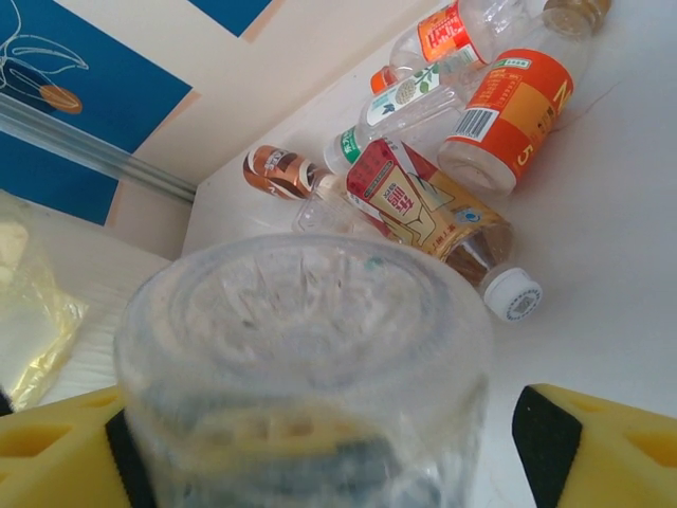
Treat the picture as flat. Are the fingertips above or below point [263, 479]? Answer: Above
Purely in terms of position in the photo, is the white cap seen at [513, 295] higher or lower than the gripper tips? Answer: Higher
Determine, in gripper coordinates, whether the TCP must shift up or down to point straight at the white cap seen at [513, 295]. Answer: Down
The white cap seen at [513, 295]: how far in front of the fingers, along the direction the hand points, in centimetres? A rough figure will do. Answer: 14 cm
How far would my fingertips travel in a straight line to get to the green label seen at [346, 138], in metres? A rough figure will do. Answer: 0.35 m
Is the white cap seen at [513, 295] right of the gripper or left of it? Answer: Right
